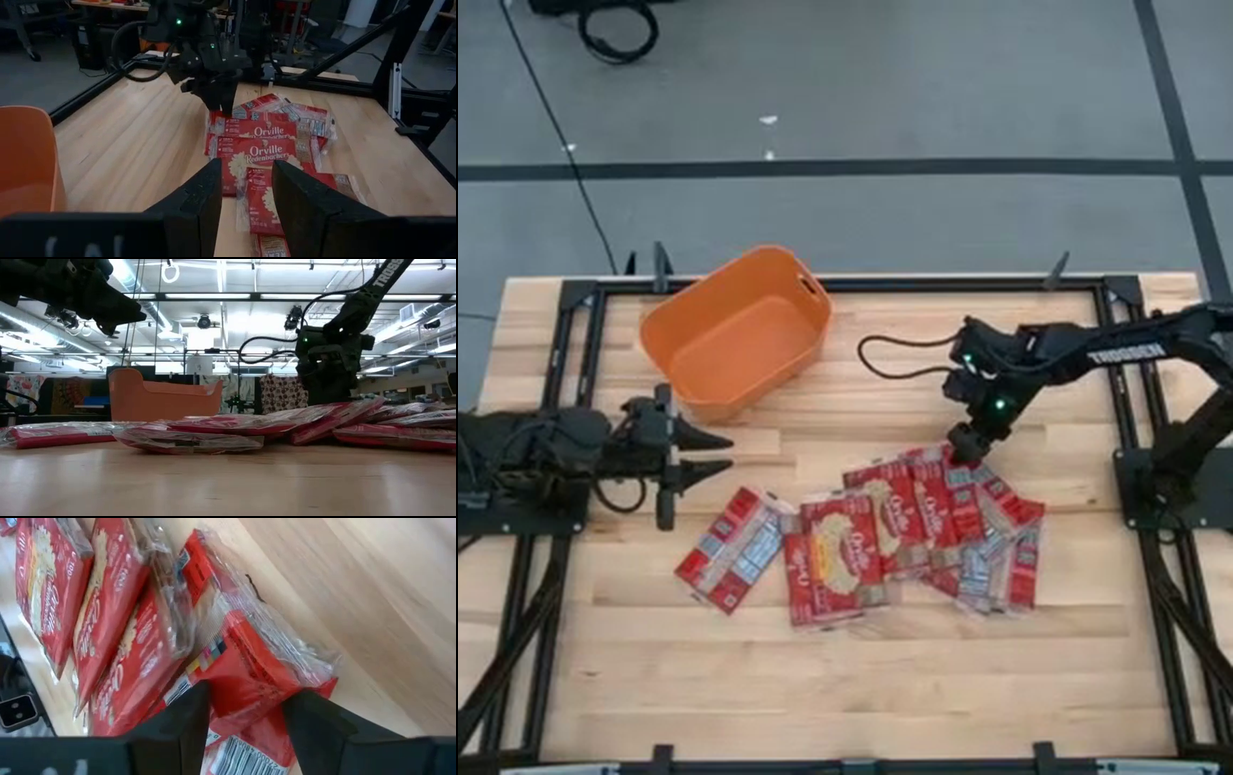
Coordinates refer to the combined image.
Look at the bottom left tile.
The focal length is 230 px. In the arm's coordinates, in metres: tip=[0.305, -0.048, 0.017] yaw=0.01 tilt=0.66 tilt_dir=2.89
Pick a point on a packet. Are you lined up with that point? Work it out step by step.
Packet: pixel (245, 678)
Spot straight below the gripper: (249, 687)
Offset right in the image ≈ 0.004 m
Offset up in the image ≈ 0.008 m
Image right, in the arm's axes = (cos(yaw), sin(yaw)) = (cos(0.01), sin(0.01)) = (1.000, 0.010)
Image up, in the arm's axes = (-sin(yaw), cos(yaw)) = (-0.010, 1.000)
Move = offset right × image right + offset up × image up = 0.004 × (1.000, 0.010) + 0.008 × (-0.010, 1.000) = (0.004, 0.008) m
Goal = tip + move = (0.305, -0.048) + (0.004, 0.008) = (0.309, -0.040) m
Length of the move = √(0.004² + 0.008²) = 0.009 m
Lined up (within 0.02 m)? 0.009 < 0.02, so yes
